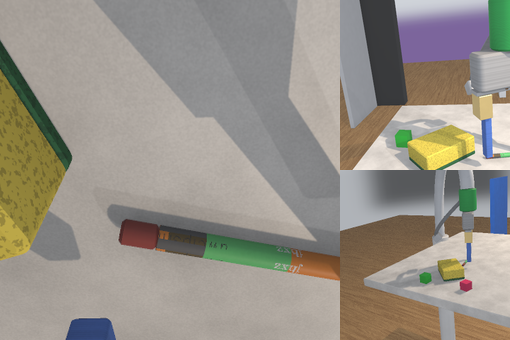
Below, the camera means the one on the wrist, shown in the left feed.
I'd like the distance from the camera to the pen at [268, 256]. 12.9 centimetres
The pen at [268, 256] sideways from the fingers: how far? right: 0.8 centimetres
